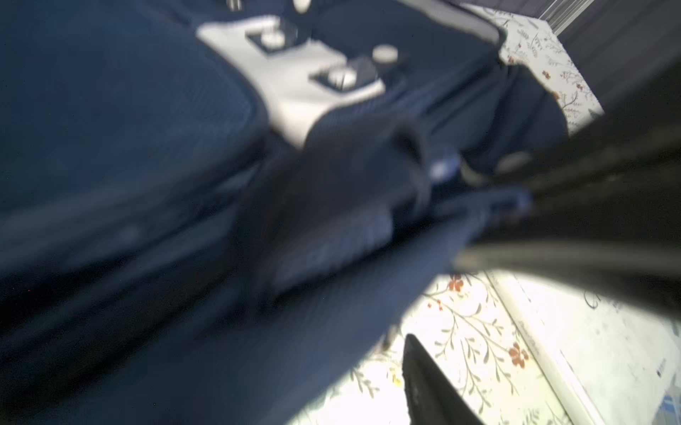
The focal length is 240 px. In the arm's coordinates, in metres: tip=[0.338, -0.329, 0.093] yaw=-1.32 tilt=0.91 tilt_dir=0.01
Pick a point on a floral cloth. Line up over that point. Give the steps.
Floral cloth: at (459, 321)
Going straight down, the gripper lands at: (305, 338)
Error right in the picture ≈ 0.129 m
Error up in the picture ≈ 0.010 m
Picture right, in the arm's axes = (cos(yaw), sin(yaw)) = (cos(-1.32), sin(-1.32)) = (0.248, -0.969)
Picture up, in the arm's axes = (-sin(yaw), cos(yaw)) = (0.969, 0.248)
Move = error right * picture right + error up * picture up = 0.129 * (0.248, -0.969) + 0.010 * (0.969, 0.248) = (0.042, -0.123) m
Target = tip + move = (0.338, -0.329) + (0.042, -0.123) = (0.380, -0.452) m
Length of the move = sqrt(0.042^2 + (-0.123)^2) = 0.130 m
Lined up already (within 0.02 m)? 0.130 >= 0.02, so no
